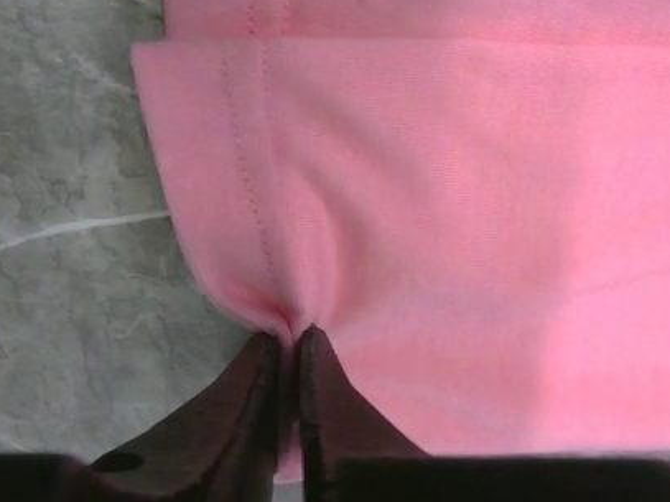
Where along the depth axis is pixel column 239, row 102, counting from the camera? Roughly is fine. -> Approximately 13 centimetres.
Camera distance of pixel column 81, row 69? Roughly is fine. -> Approximately 13 centimetres.
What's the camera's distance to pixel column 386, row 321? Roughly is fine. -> Approximately 15 centimetres.
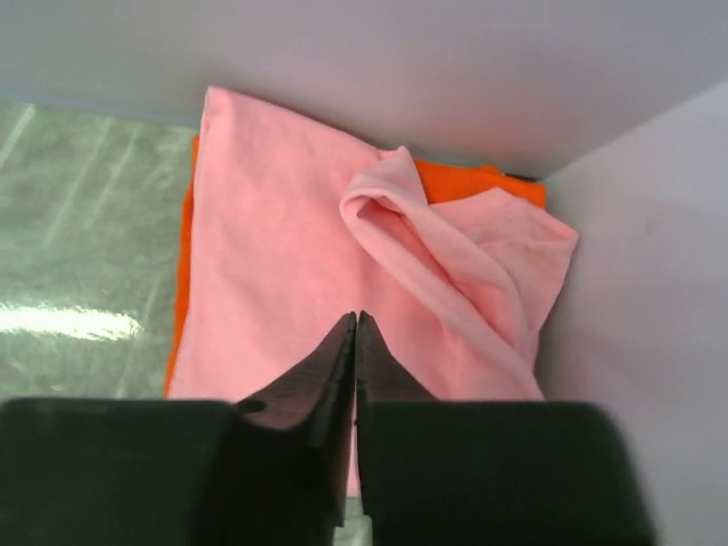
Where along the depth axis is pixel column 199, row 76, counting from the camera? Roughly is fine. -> Approximately 24 centimetres.
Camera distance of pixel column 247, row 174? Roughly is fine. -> Approximately 25 centimetres.
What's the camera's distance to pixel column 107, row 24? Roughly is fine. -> Approximately 20 centimetres.
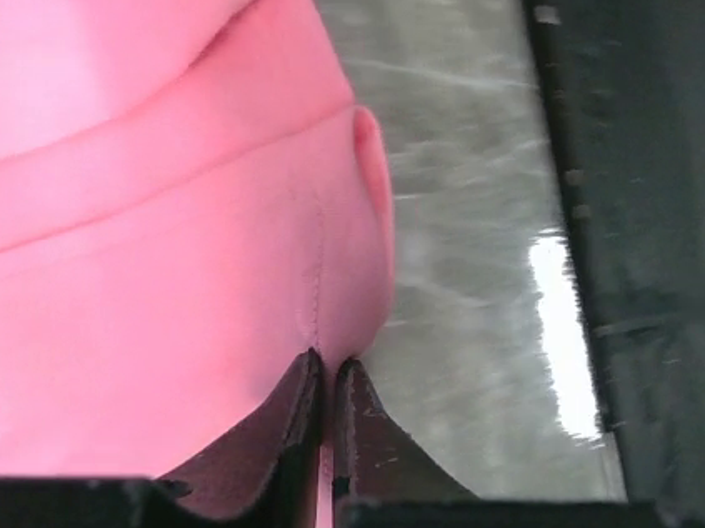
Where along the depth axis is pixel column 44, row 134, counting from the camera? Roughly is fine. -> Approximately 22 centimetres.
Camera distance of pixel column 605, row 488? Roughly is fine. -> Approximately 22 centimetres.
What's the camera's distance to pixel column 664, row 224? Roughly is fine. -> Approximately 21 centimetres.
